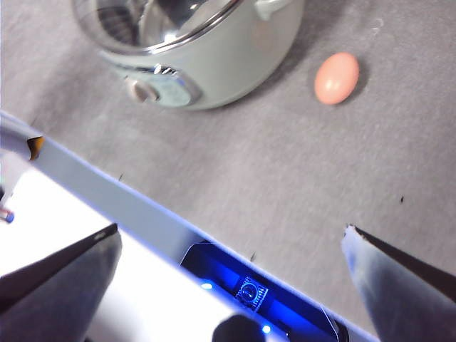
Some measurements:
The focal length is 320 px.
Input: What horizontal-and-vertical displacement aligns the gripper with the egg in metres? Round it. Positive means right and up.
Output: 0.11, 0.04
Input: How distant is the lid from the gripper fingertips in metres? Round it.
Output: 0.38
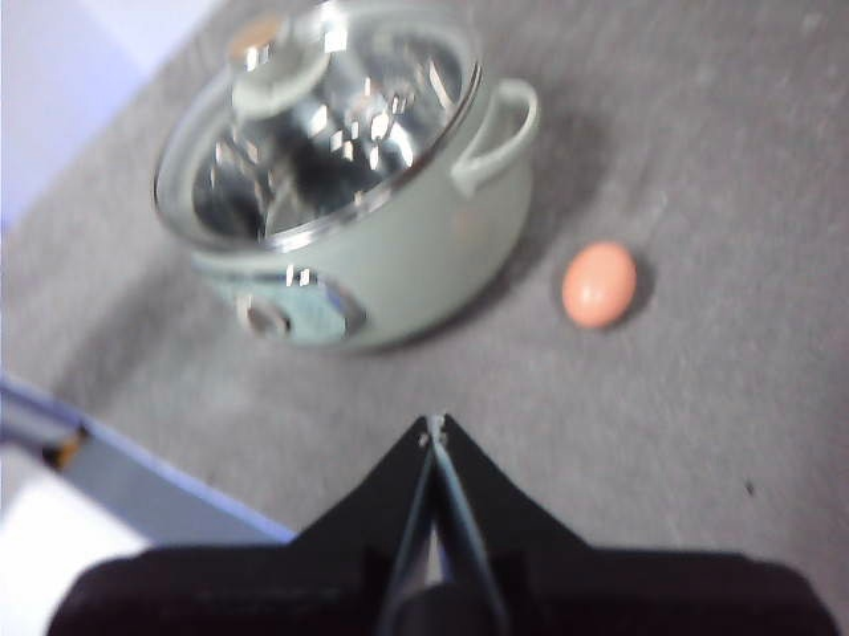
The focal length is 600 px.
Input: How distant is the egg at 600,281 from the gripper fingertips in metres? Round it.
Output: 0.25
